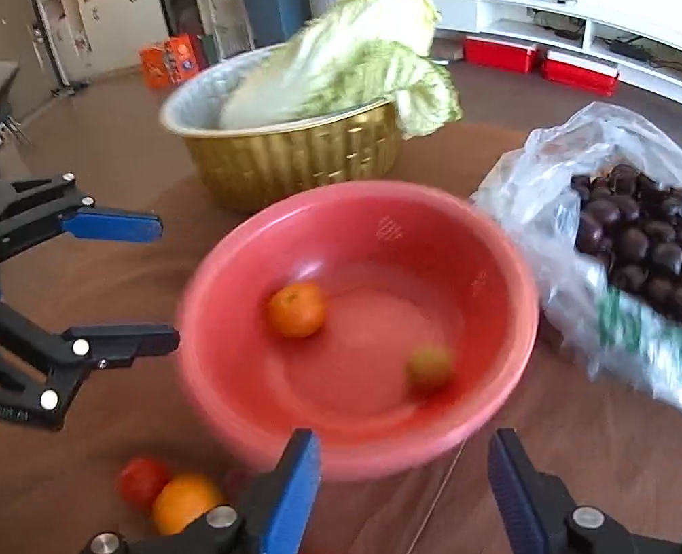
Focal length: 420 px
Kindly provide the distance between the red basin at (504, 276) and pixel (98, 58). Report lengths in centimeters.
Approx. 476.2 centimeters.
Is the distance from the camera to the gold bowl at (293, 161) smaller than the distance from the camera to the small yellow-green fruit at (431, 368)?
No.
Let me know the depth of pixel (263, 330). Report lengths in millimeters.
Approx. 267 millimeters.
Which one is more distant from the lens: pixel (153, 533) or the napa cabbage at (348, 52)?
The napa cabbage at (348, 52).
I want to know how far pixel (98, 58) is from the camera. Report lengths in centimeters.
Approx. 338.2 centimeters.
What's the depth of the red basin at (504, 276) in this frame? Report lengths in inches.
Approx. 8.4 inches.
